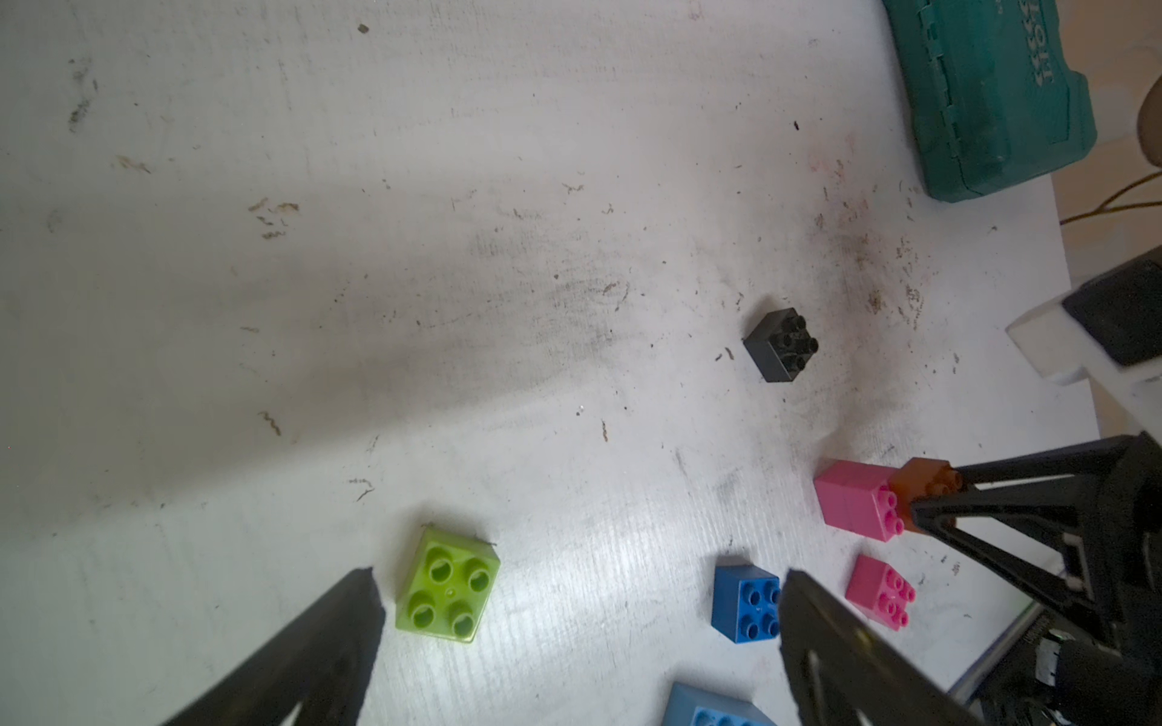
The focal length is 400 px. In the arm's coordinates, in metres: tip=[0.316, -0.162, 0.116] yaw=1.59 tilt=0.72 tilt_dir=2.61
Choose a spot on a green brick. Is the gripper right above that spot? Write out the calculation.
Green brick: pixel (449, 584)
Spot straight below the gripper: (485, 506)
Gap right in the picture: about -0.017 m
Gap up in the picture: about -0.024 m
Picture right, in the arm's axes = (cos(yaw), sin(yaw)) = (cos(1.59), sin(1.59)) = (-0.019, 1.000)
Picture up, in the arm's axes = (-sin(yaw), cos(yaw)) = (-1.000, -0.019)
Move = gap right * picture right + gap up * picture up = -0.017 * (-0.019, 1.000) + (-0.024) * (-1.000, -0.019) = (0.024, -0.017) m
Goal = tip + move = (0.316, -0.162) + (0.024, -0.017) = (0.340, -0.179) m
Distance to move = sqrt(0.024^2 + (-0.017)^2) = 0.029 m
Lined up (within 0.02 m)? 0.029 >= 0.02, so no
